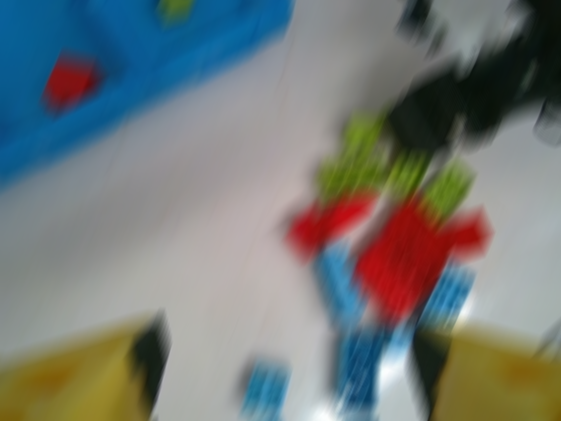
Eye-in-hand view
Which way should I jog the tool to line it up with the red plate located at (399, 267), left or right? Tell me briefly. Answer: From what I can see, right.
